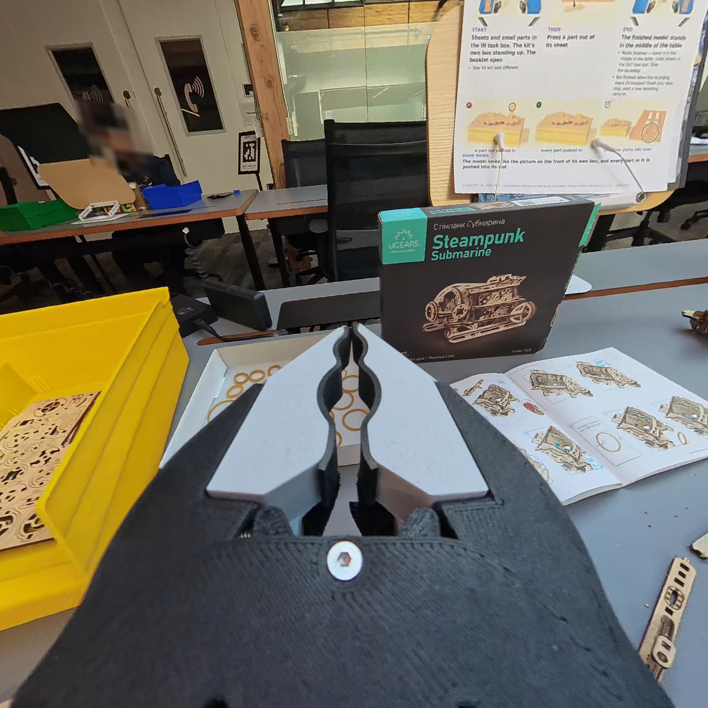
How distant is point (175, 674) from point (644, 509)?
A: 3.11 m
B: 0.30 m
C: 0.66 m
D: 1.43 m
B: 0.30 m
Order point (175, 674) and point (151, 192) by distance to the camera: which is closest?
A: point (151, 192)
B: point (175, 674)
B: point (175, 674)
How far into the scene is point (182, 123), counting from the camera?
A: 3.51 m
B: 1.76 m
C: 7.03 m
A: 3.51 m
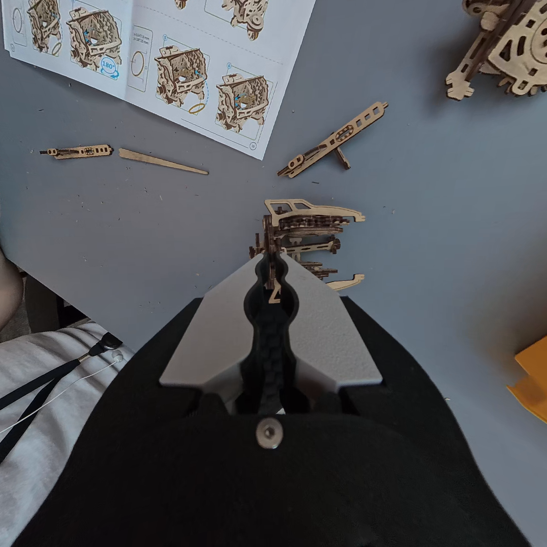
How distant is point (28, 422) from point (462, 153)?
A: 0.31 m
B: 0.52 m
B: 0.52 m
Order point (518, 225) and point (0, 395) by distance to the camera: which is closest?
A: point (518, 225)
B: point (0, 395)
A: point (518, 225)
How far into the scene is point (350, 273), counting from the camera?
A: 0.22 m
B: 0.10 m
A: 0.22 m
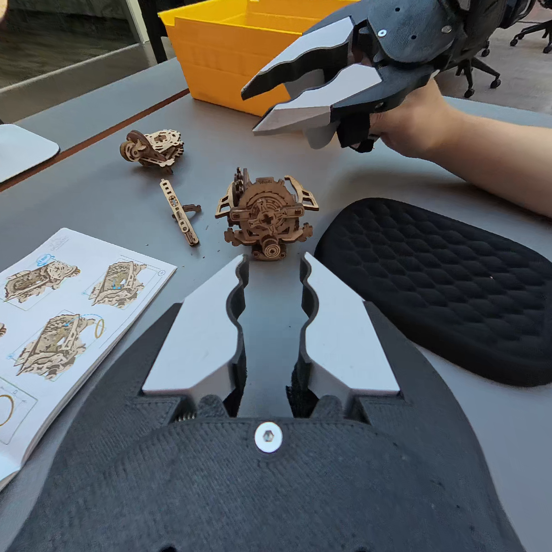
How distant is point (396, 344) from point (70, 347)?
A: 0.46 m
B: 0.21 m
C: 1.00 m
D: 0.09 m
B: 0.21 m
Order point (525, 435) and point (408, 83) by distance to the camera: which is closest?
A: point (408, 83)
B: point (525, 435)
B: point (525, 435)
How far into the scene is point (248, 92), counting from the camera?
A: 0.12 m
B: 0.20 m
B: 0.20 m
